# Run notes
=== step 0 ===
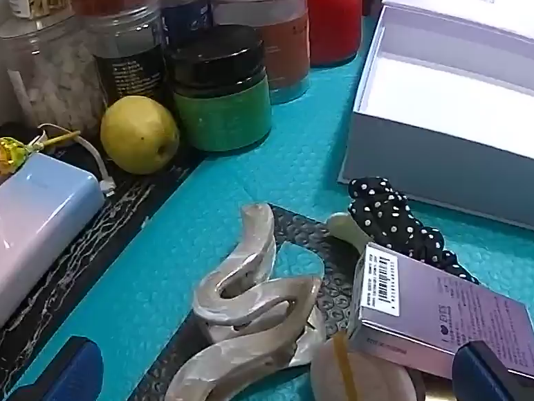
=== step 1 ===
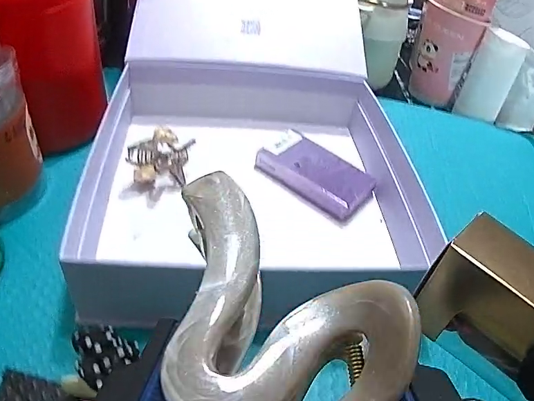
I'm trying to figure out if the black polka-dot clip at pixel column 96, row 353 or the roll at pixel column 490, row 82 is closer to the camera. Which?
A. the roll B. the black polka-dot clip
B
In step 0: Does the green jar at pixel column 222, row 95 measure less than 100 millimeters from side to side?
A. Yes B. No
A
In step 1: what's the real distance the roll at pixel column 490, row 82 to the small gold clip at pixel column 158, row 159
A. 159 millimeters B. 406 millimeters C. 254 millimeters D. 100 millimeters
B
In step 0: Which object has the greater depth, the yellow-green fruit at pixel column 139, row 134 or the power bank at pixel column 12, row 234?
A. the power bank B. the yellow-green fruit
B
